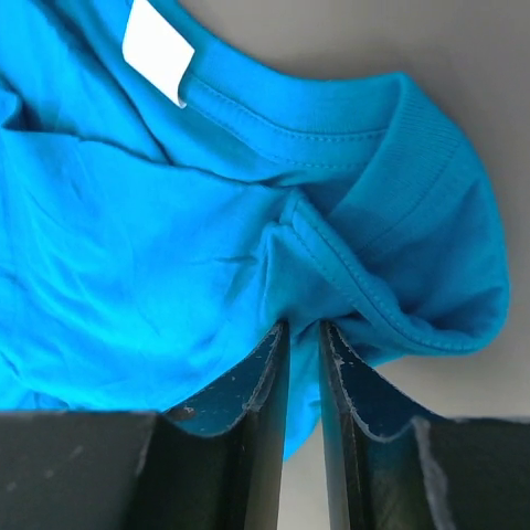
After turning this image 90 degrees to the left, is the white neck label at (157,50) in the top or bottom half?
Bottom
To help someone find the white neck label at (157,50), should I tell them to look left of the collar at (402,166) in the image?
Yes
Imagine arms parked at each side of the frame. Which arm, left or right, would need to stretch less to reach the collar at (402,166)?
Right
